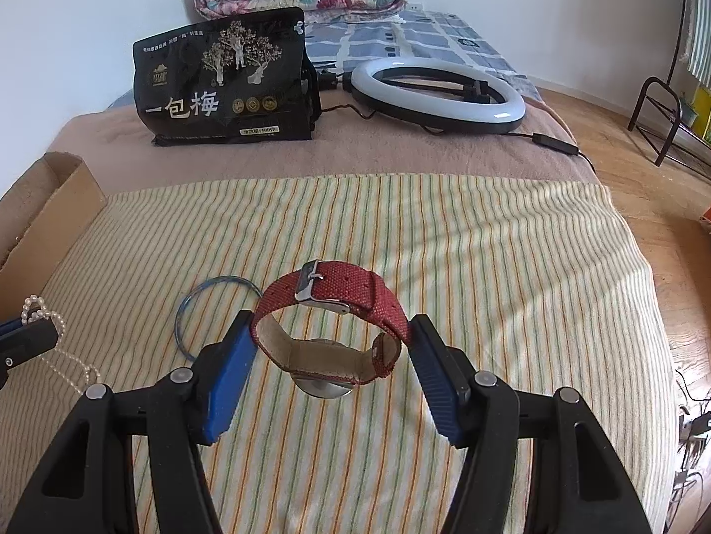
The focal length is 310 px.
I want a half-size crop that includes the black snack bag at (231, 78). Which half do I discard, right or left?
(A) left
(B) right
B
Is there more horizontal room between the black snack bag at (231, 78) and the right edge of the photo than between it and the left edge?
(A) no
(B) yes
B
